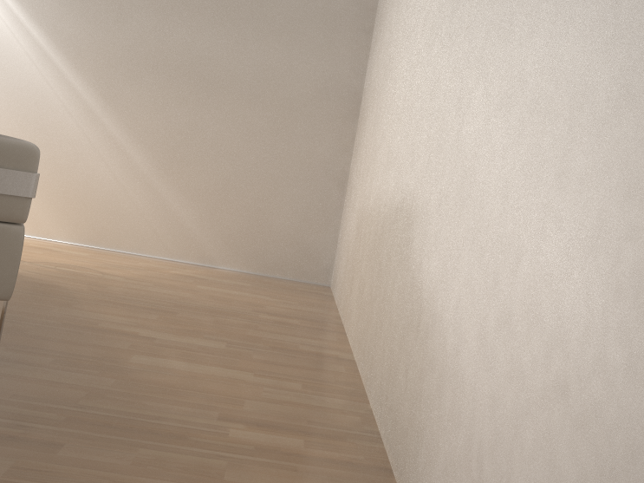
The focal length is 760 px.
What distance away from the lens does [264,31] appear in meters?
4.50

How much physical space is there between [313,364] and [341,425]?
0.60m

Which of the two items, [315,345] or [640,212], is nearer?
[640,212]

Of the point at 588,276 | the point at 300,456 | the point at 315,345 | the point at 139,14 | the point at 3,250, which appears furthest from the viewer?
the point at 139,14

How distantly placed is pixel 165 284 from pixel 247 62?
154 centimetres

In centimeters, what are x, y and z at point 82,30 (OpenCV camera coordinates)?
(-144, -126, 446)

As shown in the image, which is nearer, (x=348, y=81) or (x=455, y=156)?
(x=455, y=156)

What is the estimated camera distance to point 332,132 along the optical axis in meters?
4.56

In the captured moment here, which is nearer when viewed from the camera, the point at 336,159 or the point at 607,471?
the point at 607,471

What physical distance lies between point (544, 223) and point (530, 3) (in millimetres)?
408

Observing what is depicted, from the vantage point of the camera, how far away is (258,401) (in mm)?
2102

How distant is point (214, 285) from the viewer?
3.93 metres

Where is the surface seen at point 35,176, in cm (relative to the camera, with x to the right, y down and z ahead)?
(-71, -16, 189)

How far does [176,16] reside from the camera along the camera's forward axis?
4474 mm

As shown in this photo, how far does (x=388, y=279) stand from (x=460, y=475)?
109 cm

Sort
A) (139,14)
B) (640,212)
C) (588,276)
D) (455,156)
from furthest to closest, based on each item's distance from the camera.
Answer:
(139,14), (455,156), (588,276), (640,212)

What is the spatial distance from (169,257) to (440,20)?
2930mm

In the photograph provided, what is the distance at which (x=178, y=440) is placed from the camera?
1731 millimetres

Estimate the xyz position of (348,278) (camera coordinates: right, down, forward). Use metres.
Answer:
(0.12, 0.17, 3.53)

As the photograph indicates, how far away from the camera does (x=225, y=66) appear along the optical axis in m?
4.51

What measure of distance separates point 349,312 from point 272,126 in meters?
1.68

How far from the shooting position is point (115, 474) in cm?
150

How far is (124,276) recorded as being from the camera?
375 centimetres
